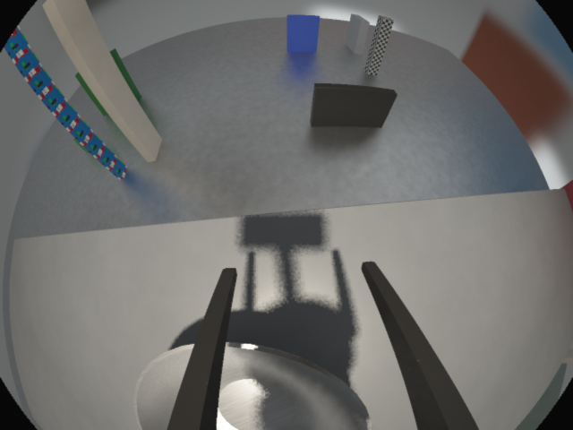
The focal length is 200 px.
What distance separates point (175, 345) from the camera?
0.514 ft

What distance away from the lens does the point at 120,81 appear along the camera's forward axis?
0.731 m

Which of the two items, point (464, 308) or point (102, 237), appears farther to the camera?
point (102, 237)

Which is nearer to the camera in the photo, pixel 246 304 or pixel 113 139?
pixel 246 304

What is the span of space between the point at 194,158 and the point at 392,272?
1.361 metres

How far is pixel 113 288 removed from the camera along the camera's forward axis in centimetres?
17.4

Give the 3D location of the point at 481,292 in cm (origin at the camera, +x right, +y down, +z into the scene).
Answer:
(25.7, 10.2, 16.8)

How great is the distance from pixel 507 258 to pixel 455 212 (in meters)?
0.144

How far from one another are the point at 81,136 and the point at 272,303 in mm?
1455

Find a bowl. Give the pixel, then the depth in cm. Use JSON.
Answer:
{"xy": [254, 392], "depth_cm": 13.9}

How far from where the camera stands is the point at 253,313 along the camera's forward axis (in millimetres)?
173

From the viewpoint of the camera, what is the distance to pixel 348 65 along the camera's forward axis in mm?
1732

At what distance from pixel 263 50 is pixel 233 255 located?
2.603m

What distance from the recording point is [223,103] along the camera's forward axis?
1.460 m

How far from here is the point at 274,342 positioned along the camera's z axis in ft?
0.533

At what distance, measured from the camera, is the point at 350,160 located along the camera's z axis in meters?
1.231

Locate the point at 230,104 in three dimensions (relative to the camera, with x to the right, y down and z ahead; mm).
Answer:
(-454, -896, 1451)

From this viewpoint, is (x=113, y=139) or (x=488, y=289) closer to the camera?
(x=488, y=289)
